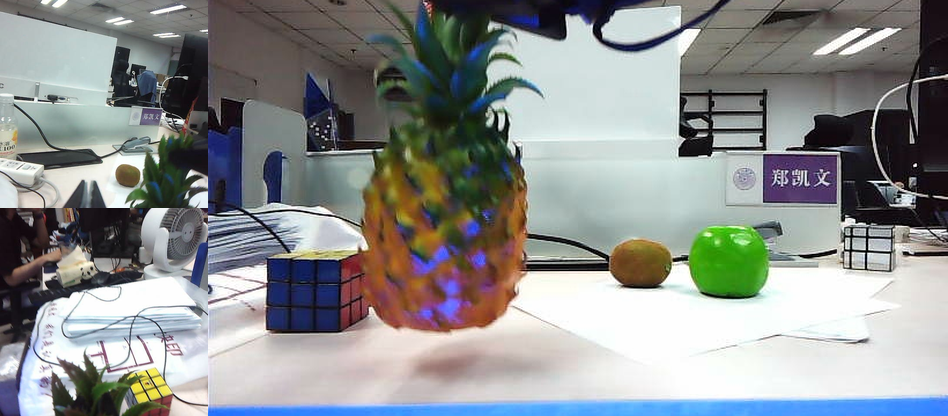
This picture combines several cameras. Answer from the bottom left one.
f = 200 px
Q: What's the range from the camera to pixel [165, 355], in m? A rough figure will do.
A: ~0.40 m
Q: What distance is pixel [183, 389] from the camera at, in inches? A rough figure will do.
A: ~14 in
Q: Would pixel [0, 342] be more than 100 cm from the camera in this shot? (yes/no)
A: Yes
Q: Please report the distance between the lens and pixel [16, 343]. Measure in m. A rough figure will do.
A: ~1.22 m
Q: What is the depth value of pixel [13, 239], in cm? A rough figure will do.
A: ~117 cm
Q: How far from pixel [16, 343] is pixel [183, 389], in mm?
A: ~1088 mm
